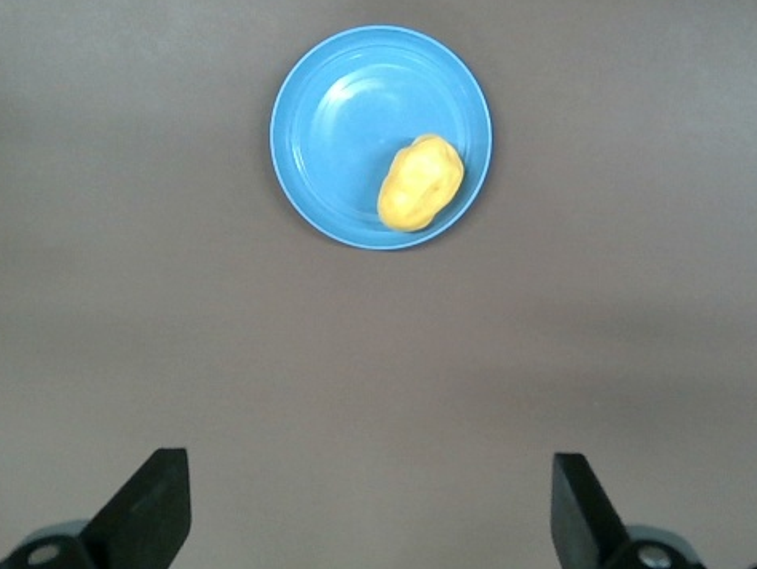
Operator: L/R offset to the yellow potato from the tips, in cm? Roughly is fine. Answer in a sentence.
Robot: The left/right displacement of the yellow potato relative to the tool tip is 2 centimeters to the right.
Operator: Robot, how far forward along the approach axis is the yellow potato from your fingertips, in cm? Roughly is fine. Answer in a sentence.
Robot: Moving straight along its axis, the tool tip reaches the level of the yellow potato after 38 centimeters.
Operator: How far is the yellow potato from the tool's pointing line, up or down, in the wrist camera image, in cm? Roughly is fine. Answer in a sentence.
Robot: Relative to where the jaws point in the wrist view, the yellow potato is 7 centimeters up.
